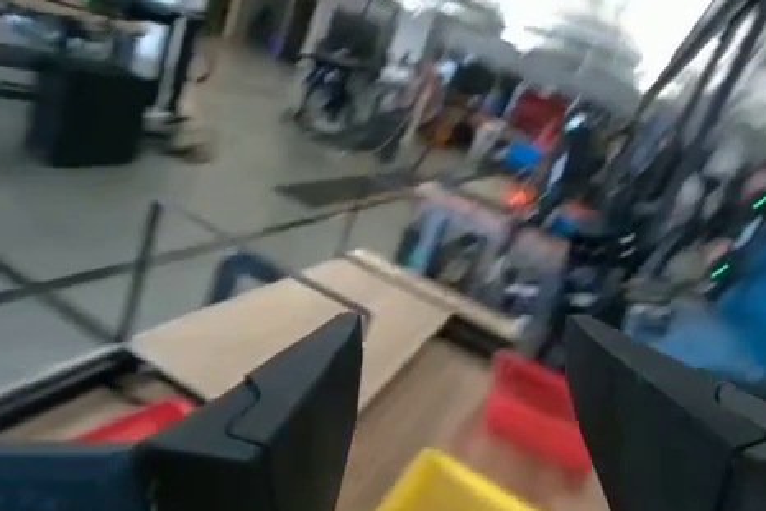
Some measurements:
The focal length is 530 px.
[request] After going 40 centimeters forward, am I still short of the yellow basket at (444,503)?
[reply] no
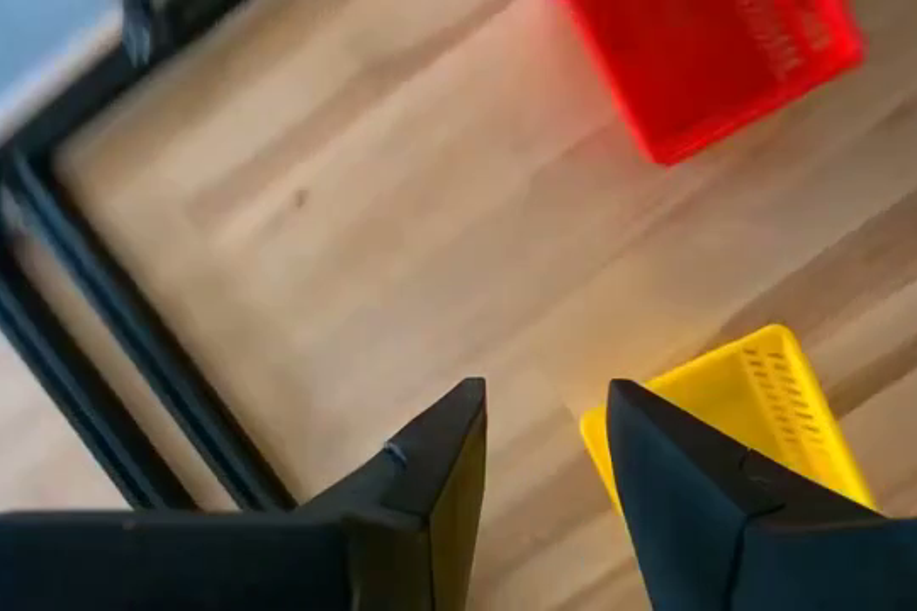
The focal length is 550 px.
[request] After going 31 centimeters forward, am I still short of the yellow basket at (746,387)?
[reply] no
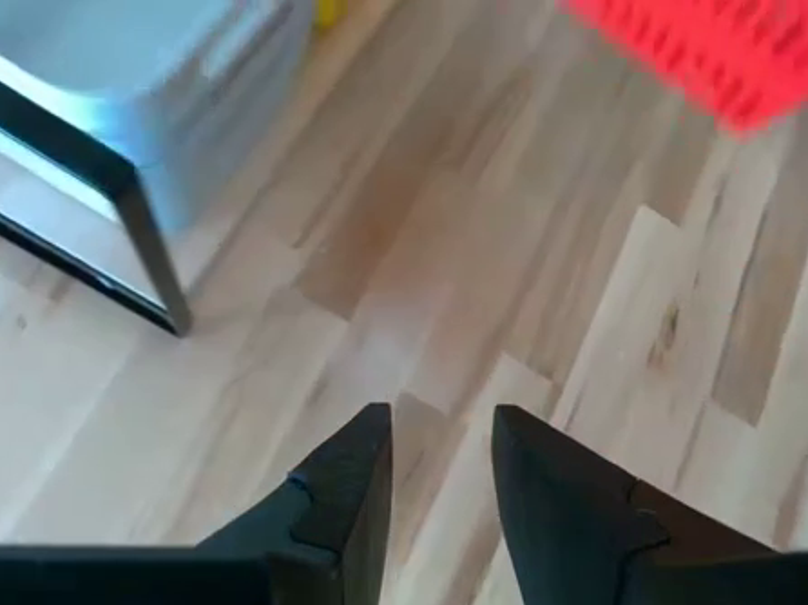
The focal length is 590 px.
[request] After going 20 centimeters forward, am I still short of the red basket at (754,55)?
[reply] no
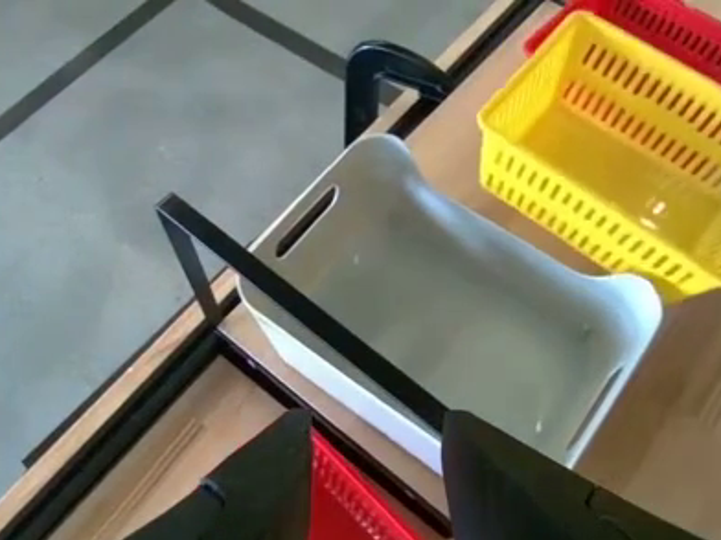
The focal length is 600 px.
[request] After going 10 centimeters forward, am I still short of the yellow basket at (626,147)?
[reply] yes
